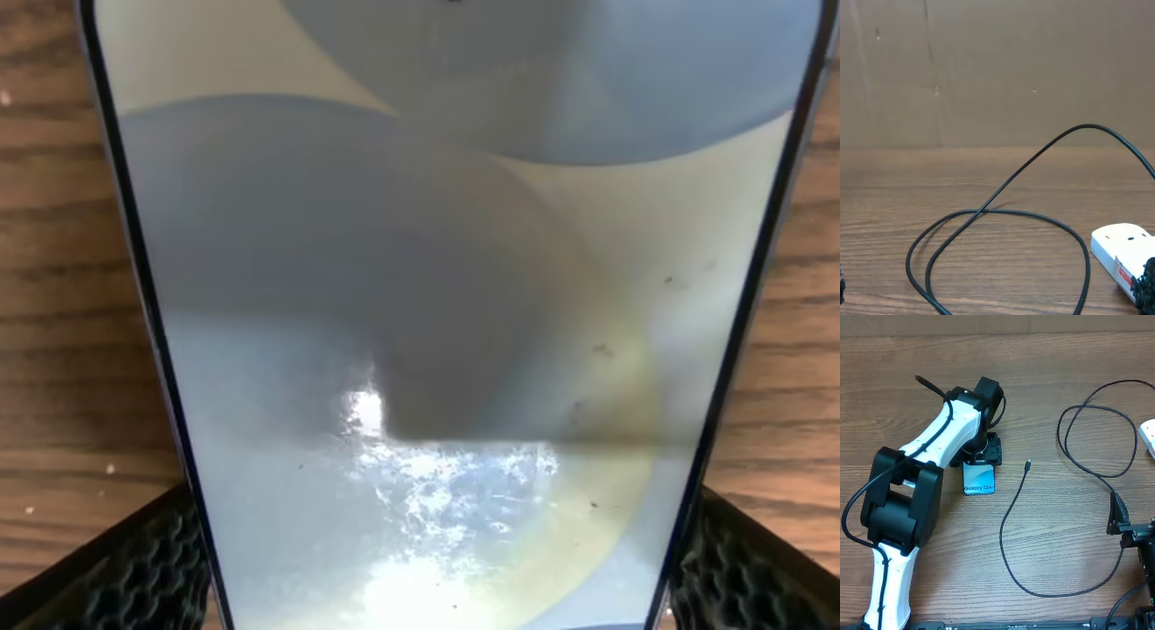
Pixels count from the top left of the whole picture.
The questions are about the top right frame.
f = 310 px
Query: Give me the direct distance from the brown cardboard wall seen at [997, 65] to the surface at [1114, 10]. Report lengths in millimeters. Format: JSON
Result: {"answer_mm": 221}
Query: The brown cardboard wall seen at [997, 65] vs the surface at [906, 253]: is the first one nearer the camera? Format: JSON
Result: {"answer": false}
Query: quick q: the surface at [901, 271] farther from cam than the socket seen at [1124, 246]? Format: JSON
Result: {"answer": true}
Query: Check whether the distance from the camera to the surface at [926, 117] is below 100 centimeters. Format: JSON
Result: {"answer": true}
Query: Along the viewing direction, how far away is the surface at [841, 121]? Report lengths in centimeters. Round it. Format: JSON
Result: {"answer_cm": 65}
